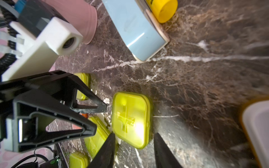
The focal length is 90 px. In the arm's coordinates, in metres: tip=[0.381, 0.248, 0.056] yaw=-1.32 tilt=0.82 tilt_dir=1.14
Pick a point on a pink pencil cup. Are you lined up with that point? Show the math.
Pink pencil cup: at (75, 17)
Where the gripper would land, going straight down: (156, 123)
Error right in the image ≈ -0.160 m
Error up in the image ≈ 0.181 m
Image right, in the arm's axes = (cos(yaw), sin(yaw)) = (cos(-1.32), sin(-1.32)) = (0.248, -0.969)
Image up, in the arm's axes = (-sin(yaw), cos(yaw)) = (0.969, 0.248)
Move = error right × image right + error up × image up = -0.160 × (0.248, -0.969) + 0.181 × (0.969, 0.248) = (0.136, 0.200) m
Goal = tip + move = (0.381, 0.248) + (0.136, 0.200) = (0.517, 0.448) m
Length of the move = √(0.136² + 0.200²) = 0.242 m
Lined up (within 0.02 m)? 0.242 ≥ 0.02, so no
